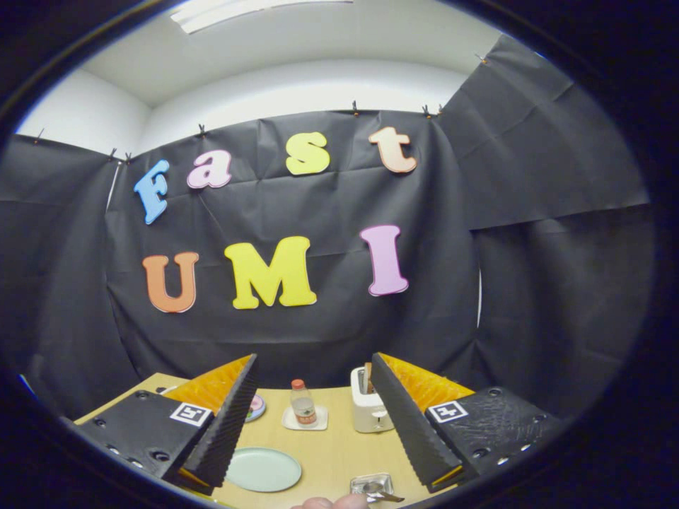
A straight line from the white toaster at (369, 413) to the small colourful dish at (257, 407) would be 403 mm long.
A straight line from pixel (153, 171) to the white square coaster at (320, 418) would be 1471 mm long.
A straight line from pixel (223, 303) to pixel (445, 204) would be 1034 mm long.
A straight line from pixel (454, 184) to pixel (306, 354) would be 1031 mm long.
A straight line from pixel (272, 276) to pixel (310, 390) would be 532 mm long.
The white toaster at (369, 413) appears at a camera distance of 405 mm.
